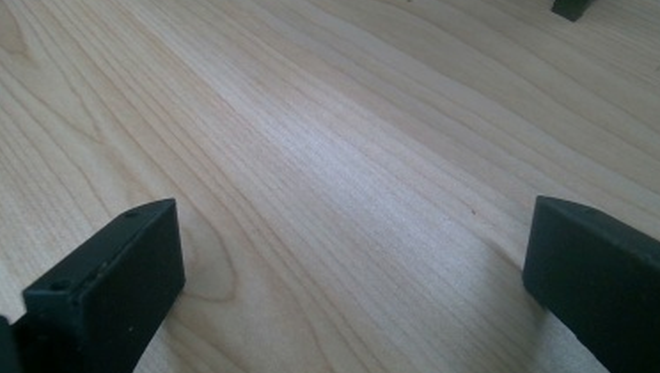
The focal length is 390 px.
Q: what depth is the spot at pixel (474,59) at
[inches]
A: 5.5 in.
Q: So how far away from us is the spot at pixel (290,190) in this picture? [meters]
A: 0.112 m.
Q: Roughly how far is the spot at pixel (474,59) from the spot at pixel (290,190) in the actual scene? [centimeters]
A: 8.3 cm.
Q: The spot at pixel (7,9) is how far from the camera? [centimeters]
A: 14.2 cm.
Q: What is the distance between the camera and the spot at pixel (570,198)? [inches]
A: 4.5 in.
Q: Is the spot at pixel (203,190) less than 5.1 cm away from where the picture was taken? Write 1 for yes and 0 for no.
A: 0
